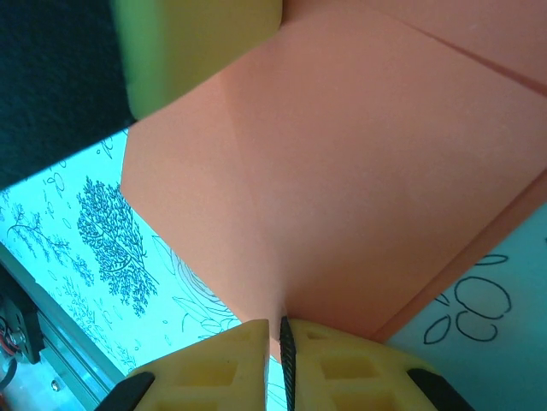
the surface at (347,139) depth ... 6.6 cm
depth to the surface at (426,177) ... 5.9 cm
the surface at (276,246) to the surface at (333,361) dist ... 3.0 cm
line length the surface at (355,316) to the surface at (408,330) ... 1.2 cm
